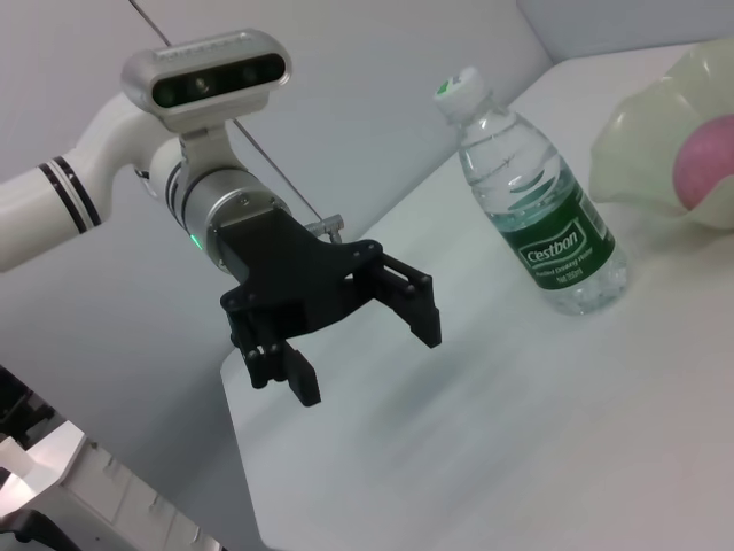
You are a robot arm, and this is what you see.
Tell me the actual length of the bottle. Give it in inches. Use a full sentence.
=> The longest visible dimension of the bottle is 7.0 inches.
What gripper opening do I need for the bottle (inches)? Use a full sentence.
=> The bottle is roughly 2.3 inches across.
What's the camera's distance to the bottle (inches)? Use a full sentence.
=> Relative to the camera, the bottle sits at a depth of 16.9 inches.
